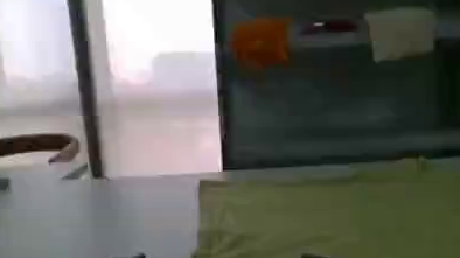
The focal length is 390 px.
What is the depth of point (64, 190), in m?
0.763
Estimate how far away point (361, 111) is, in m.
1.632
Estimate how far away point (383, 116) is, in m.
1.627
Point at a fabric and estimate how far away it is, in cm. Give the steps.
Pixel: (401, 27)
Opposite edges: (371, 37), (435, 27)
Apparent size = √((435 − 371)² + (37 − 27)²) = 65 px
Real size ≈ 20.5 cm
Distance = focal length × real size ÷ apparent size = 390 × 20.5 ÷ 65 = 123.0 cm
